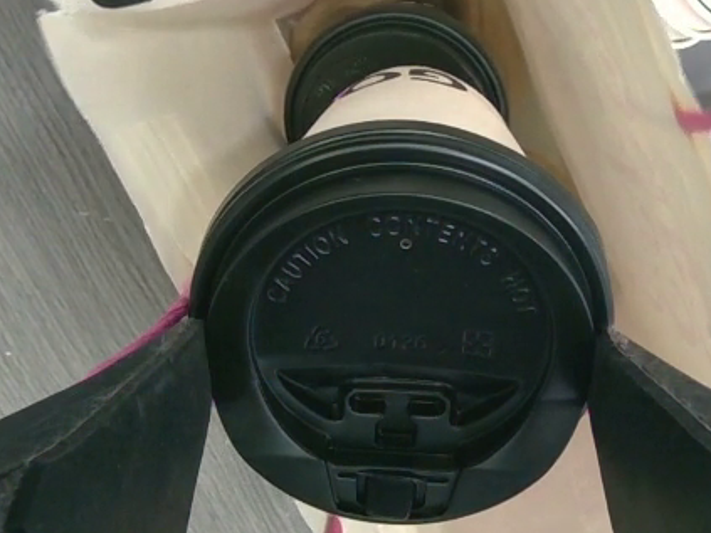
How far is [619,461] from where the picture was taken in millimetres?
123

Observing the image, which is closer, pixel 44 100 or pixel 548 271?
pixel 548 271

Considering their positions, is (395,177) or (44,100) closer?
(395,177)

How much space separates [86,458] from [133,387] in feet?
0.058

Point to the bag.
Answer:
[604,126]

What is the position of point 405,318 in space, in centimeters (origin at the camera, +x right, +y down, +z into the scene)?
(1.0, 1.0, 13.7)

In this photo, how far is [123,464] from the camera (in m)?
0.104

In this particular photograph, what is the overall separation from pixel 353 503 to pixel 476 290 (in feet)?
0.183

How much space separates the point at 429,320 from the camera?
0.449ft

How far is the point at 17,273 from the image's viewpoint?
1.147 feet

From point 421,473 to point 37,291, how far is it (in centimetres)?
26.2

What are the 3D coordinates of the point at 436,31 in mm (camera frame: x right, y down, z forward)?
(25, -70, 215)

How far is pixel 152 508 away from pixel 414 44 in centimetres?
15.5

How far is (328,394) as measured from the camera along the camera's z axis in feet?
0.476

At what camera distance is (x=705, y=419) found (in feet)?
0.300

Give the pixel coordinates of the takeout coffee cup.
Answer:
[402,290]

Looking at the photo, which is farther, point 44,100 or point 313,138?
point 44,100

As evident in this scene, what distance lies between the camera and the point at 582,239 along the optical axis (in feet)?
0.437

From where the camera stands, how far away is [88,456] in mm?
93
